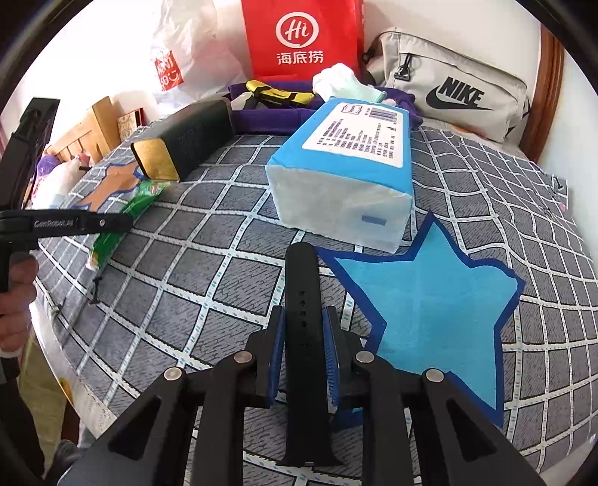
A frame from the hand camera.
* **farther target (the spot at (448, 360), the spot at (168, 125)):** The spot at (168, 125).
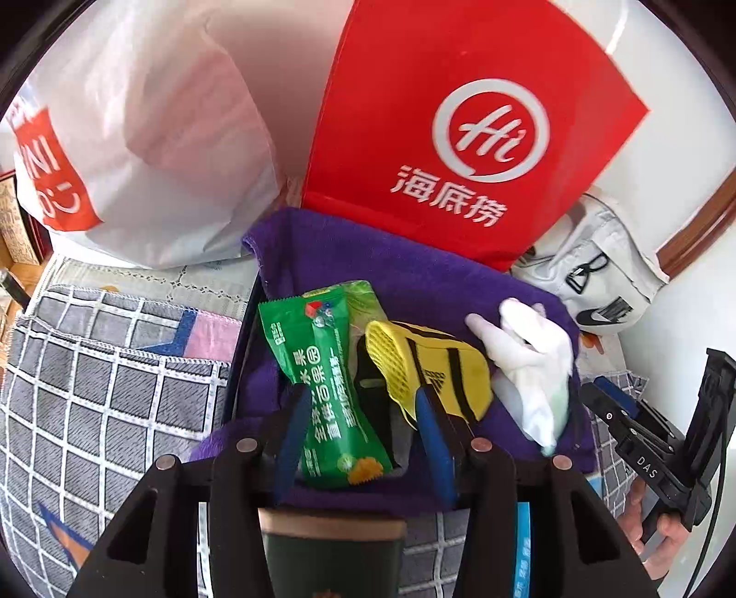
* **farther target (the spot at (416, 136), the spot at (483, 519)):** The spot at (416, 136).
